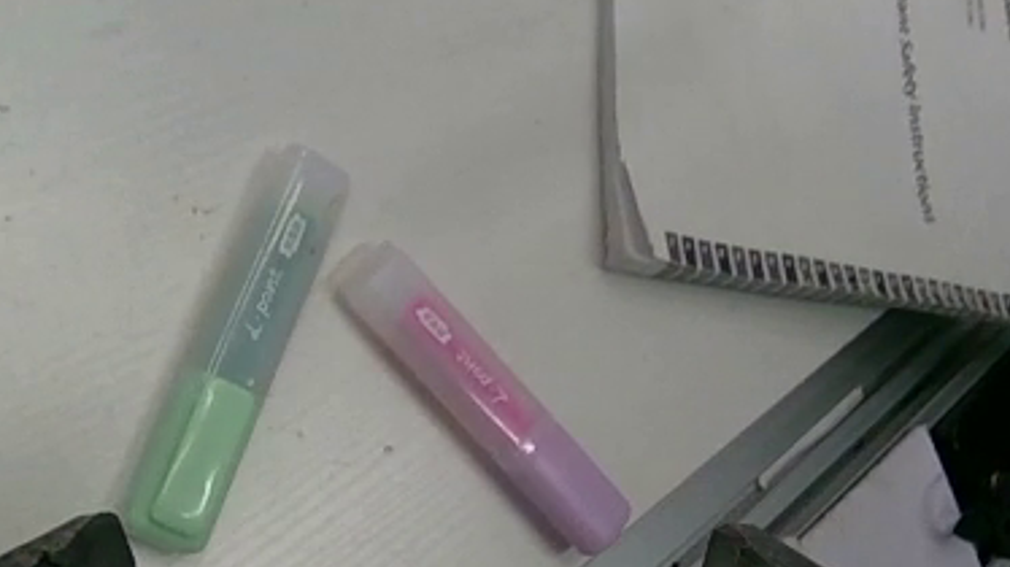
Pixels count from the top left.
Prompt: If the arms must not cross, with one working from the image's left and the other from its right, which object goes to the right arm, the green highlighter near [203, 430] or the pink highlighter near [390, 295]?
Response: the pink highlighter

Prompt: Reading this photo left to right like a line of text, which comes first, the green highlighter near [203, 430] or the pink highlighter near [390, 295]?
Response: the green highlighter

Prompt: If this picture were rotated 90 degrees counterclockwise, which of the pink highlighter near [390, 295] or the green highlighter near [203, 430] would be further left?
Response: the pink highlighter

